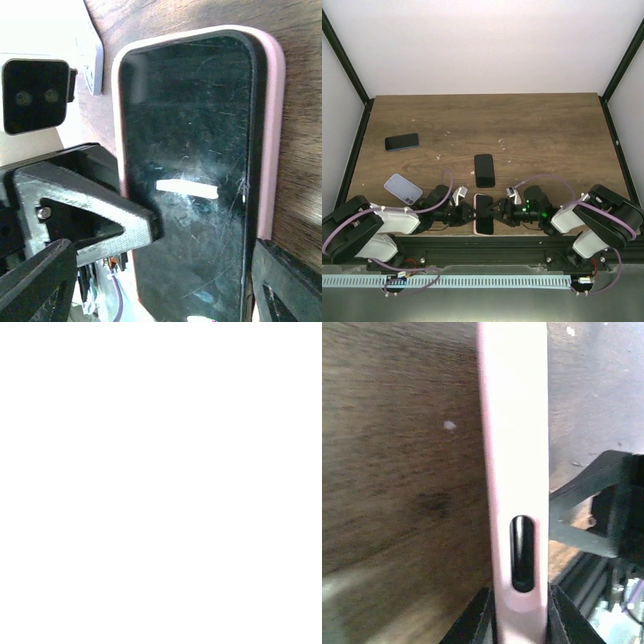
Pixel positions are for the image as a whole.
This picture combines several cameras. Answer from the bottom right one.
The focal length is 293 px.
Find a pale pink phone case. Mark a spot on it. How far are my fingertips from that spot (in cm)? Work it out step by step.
Where the fingertips would meet: pixel (520, 603), depth ≈ 9.5 cm
Pale pink phone case: pixel (513, 427), depth ≈ 5.6 cm
Forward = object depth - fingertip depth = 5.6 - 9.5 = -3.9 cm
Right of the fingertips ≈ -0.1 cm
Down from the fingertips ≈ -4.8 cm
Total distance = sqrt(forward^2 + right^2 + down^2) = sqrt((-3.9)^2 + (-0.1)^2 + (-4.8)^2) = 6.2 cm
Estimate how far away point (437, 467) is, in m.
0.099
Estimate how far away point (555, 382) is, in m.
0.158
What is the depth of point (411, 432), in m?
0.088
